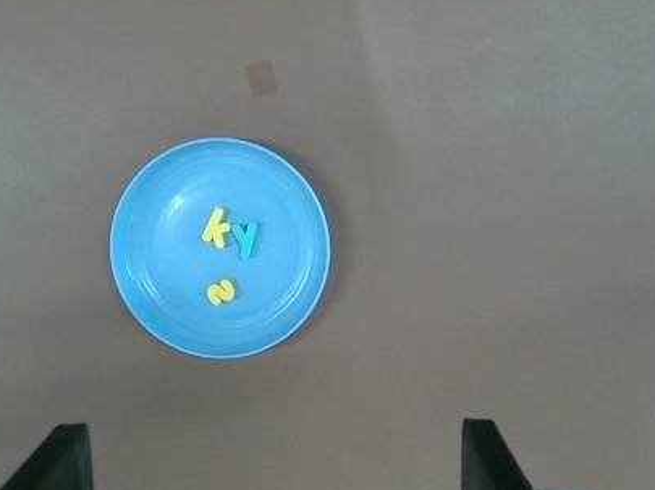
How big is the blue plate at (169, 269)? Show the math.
Actual span: about 19.7 cm
Opposite edges: (142, 171), (298, 326)
Span in the image = sqrt((298 - 142)^2 + (326 - 171)^2) = 220 px
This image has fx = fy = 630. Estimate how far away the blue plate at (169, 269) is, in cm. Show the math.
Distance = focal length * actual span / span in the image = 630 * 19.7 / 220 = 56.4 cm
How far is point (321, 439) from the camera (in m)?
0.59
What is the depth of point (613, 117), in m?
0.56
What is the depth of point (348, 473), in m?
0.59
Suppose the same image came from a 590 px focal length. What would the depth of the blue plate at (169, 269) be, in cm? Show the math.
Distance = focal length * actual span / span in the image = 590 * 19.7 / 220 = 52.8 cm
